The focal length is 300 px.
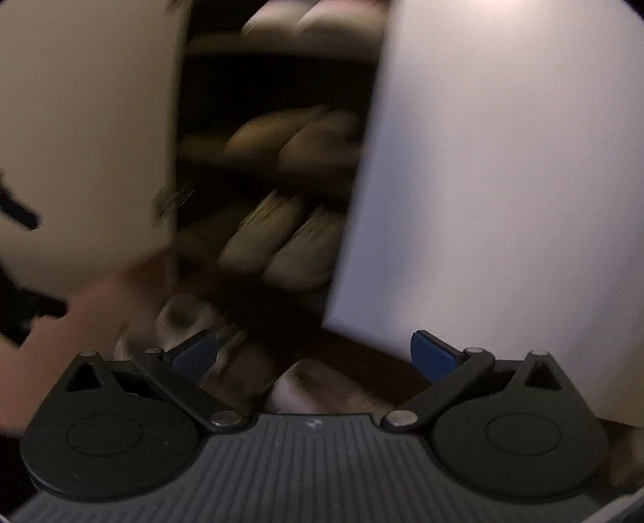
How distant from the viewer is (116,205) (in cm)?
43.2

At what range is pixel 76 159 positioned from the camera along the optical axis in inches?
12.92

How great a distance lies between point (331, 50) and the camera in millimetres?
321

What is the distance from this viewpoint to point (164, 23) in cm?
33.6

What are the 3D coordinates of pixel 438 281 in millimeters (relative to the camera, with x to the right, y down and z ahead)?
(160, 27, 363)

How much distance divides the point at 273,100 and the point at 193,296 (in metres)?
0.513

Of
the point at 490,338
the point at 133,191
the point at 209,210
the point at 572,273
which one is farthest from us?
the point at 209,210

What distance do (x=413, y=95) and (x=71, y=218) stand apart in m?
0.506

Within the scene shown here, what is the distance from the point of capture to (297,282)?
486 millimetres

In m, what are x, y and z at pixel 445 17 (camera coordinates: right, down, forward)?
(0.145, -0.267, 0.226)

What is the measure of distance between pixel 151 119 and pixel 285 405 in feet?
1.681

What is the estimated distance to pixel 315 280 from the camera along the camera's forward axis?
1.619ft

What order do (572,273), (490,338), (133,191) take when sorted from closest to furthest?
1. (572,273)
2. (490,338)
3. (133,191)

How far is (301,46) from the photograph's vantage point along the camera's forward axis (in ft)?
1.088

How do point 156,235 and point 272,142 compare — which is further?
point 156,235

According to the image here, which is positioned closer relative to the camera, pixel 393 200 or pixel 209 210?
pixel 393 200

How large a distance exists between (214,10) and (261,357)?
0.646 meters

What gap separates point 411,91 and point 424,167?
0.089m

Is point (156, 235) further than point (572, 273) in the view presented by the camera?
Yes

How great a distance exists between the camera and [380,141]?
0.327 meters

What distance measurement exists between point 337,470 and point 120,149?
522 millimetres

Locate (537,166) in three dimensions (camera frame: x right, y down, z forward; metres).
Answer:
(0.246, -0.103, 0.253)

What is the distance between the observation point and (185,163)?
541 mm
